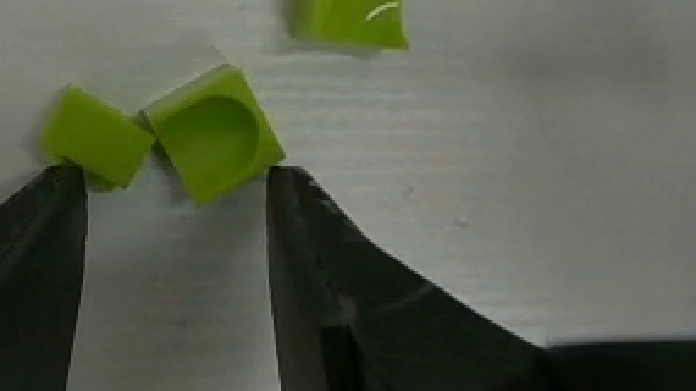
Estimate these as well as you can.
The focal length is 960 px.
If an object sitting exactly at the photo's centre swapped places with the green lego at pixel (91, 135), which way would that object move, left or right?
left
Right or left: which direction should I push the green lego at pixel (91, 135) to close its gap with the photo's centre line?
right
